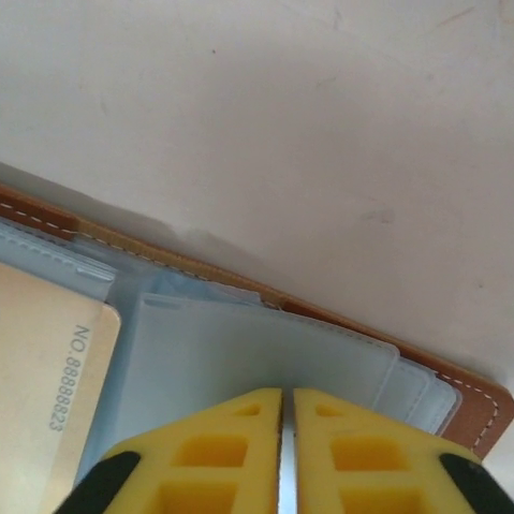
Nudging the tan card at (28, 342) sideways with fingers on its right side in the camera's view: away from the gripper or toward the gripper?
away from the gripper

Is there more horizontal room between the brown card holder at (485, 412) and the left edge of the photo than between it and the right edge?
yes

